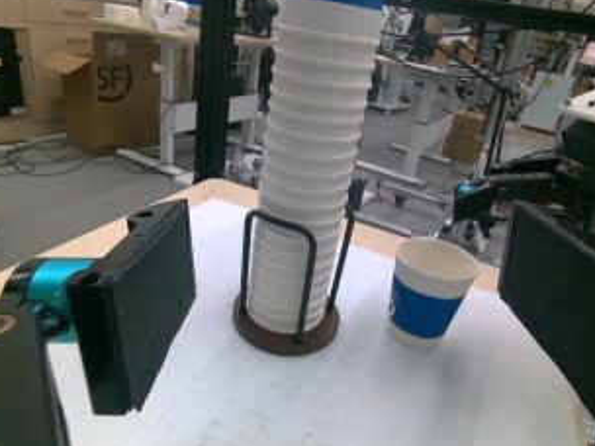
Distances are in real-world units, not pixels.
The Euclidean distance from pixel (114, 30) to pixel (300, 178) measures 92.7 in.
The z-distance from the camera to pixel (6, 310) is 2.6 in.
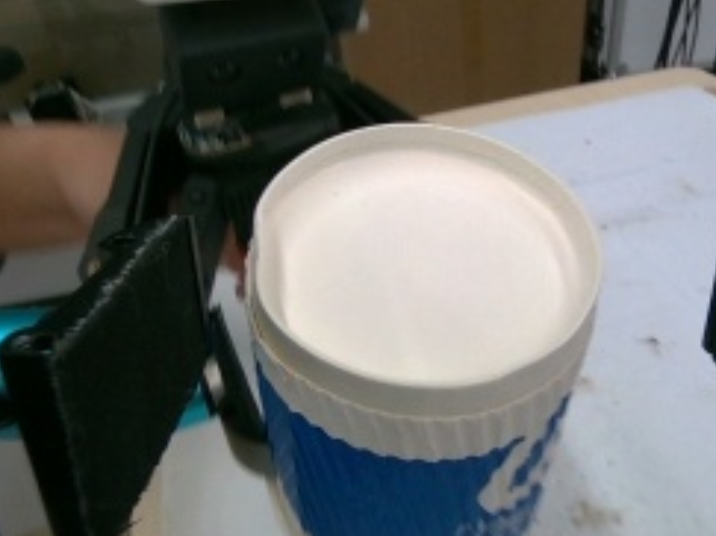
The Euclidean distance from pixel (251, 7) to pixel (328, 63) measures 1.4 in.
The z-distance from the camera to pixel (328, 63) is 8.3 in.
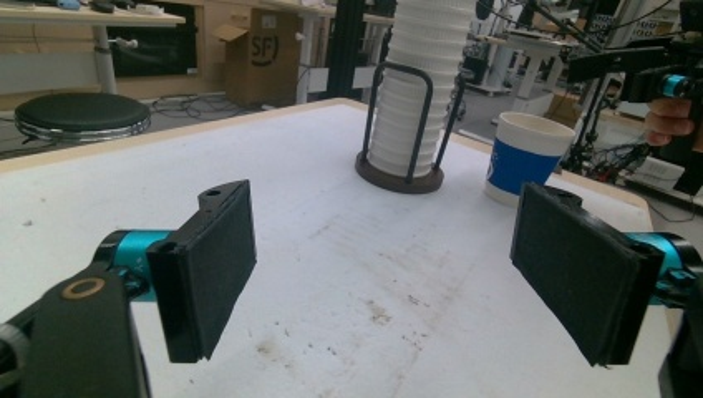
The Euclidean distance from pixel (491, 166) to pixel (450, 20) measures 6.6 in.
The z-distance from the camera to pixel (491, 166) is 16.3 in.
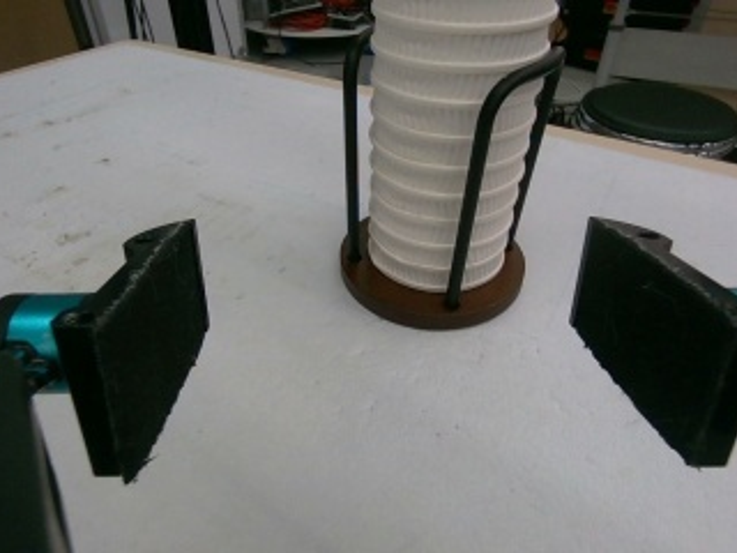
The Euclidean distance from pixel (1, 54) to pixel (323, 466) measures 81.0 in.
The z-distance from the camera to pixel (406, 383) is 9.3 in.
